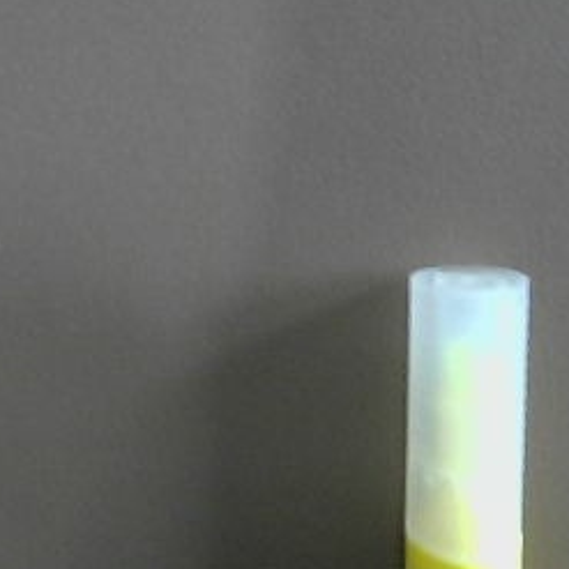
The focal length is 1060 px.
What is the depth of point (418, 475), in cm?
14.0
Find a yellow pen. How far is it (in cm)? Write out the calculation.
Position in the image: (466, 309)
Edge pixels: (406, 494), (521, 496)
Apparent size = √((521 − 406)² + (496 − 494)²) = 115 px
Actual size ≈ 1.5 cm
Depth = focal length × actual size ÷ apparent size = 1060 × 1.5 ÷ 115 = 13.8 cm
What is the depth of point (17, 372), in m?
0.147
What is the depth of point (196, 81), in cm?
14.3
